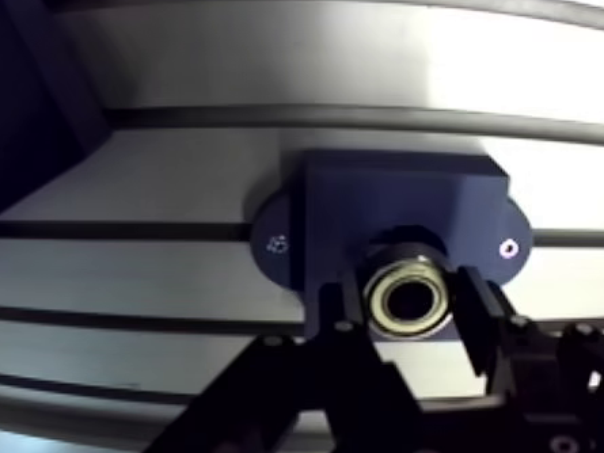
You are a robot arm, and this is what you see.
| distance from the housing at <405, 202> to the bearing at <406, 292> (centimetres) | 3 |
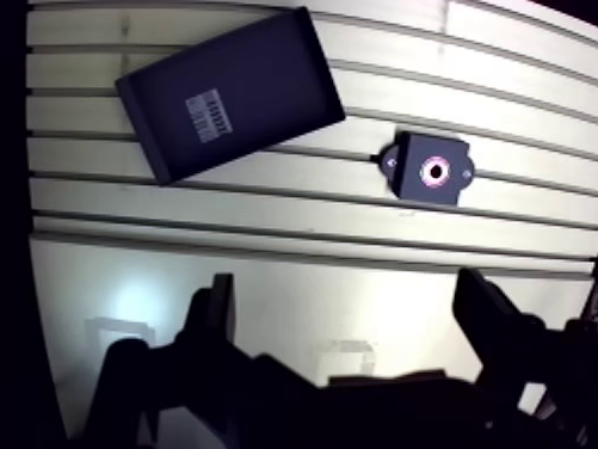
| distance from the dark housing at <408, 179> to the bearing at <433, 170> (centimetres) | 3 |
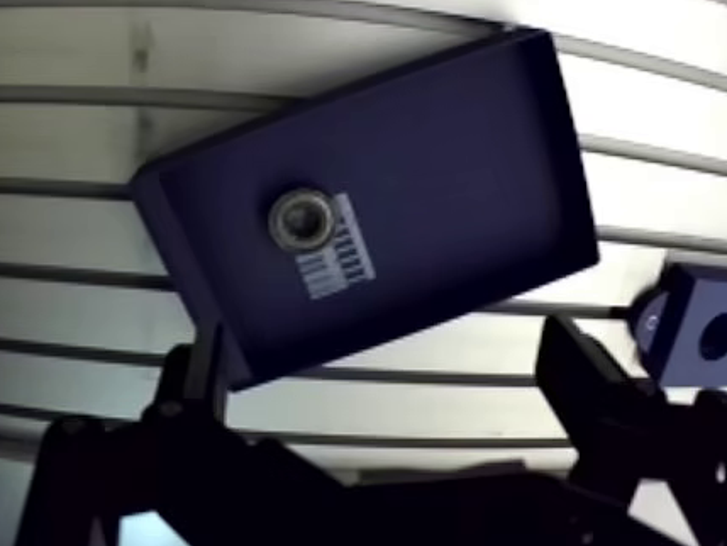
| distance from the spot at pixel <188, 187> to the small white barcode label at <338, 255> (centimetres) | 8 |
